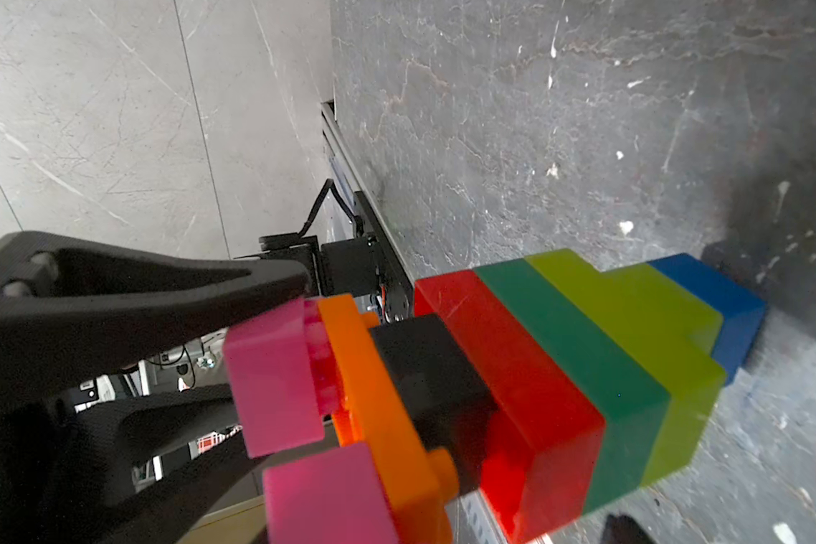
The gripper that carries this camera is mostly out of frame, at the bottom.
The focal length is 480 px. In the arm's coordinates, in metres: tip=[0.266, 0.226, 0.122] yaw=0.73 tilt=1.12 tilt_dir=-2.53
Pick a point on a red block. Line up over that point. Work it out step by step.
Red block: pixel (543, 440)
Spot straight below the gripper: (585, 483)
Gap right in the picture ≈ -0.006 m
Gap up in the picture ≈ 0.010 m
Picture right, in the arm's axes = (cos(yaw), sin(yaw)) = (cos(0.73), sin(0.73)) = (0.745, 0.667)
Picture up, in the arm's axes = (-sin(yaw), cos(yaw)) = (-0.667, 0.745)
Move = gap right * picture right + gap up * picture up = -0.006 * (0.745, 0.667) + 0.010 * (-0.667, 0.745) = (-0.011, 0.003) m
Target = tip + move = (0.266, 0.226) + (-0.011, 0.003) = (0.255, 0.229) m
Length of the move = sqrt((-0.011)^2 + 0.003^2) = 0.011 m
Already lined up (within 0.02 m)? 0.011 < 0.02, so yes
